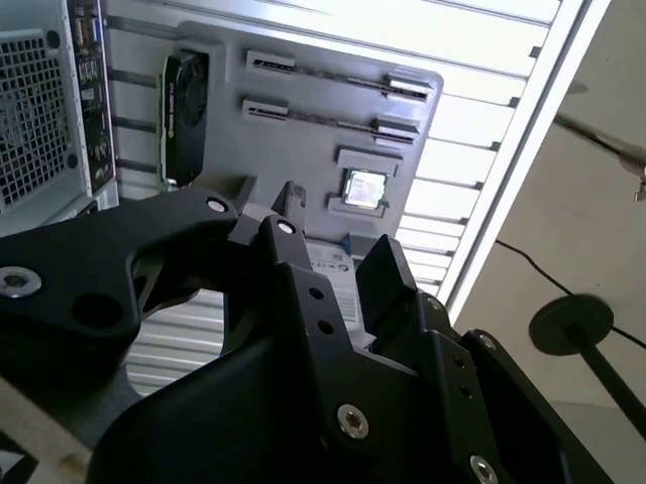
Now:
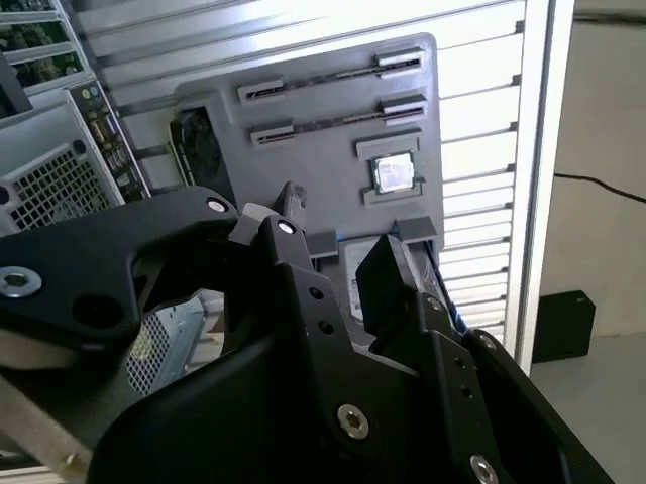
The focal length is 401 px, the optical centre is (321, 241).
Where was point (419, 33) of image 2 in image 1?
[431, 71]
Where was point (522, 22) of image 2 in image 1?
[517, 99]
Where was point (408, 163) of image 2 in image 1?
[380, 185]
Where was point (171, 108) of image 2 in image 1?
[169, 41]
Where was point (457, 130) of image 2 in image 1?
[431, 171]
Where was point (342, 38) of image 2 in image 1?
[363, 46]
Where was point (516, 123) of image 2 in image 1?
[481, 184]
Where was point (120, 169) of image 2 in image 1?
[88, 82]
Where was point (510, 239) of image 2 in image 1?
[440, 284]
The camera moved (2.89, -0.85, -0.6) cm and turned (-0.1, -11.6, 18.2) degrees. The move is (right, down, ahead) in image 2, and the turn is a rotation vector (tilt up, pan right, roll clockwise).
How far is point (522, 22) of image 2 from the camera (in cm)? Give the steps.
Same point in image 1: (517, 99)
Lens distortion: small
Without the rotation = (517, 99) rotated by (0.1, 11.6, -18.2) degrees = (564, 7)
Disparity in x = 564 − 522 = 42 px
Pixels from centre = 564 − 321 = 243 px
Depth = (focal length × move right − pixels from centre × move ahead) / disparity = (401 × 2.89 − 243 × (-0.6)) / 42 = (1158.89 − (-145.8)) / 42 = 1304.69 / 42 = 31.1 cm
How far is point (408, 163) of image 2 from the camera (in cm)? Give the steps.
Same point in image 1: (380, 185)
Lens distortion: small
Without the rotation = (380, 185) rotated by (0.1, 11.6, -18.2) degrees = (443, 152)
Disparity in x = 443 − 408 = 35 px
Pixels from centre = 443 − 321 = 122 px
Depth = (focal length × move right − pixels from centre × move ahead) / disparity = (401 × 2.89 − 122 × (-0.6)) / 35 = (1158.89 − (-73.2)) / 35 = 1232.09 / 35 = 35.2 cm
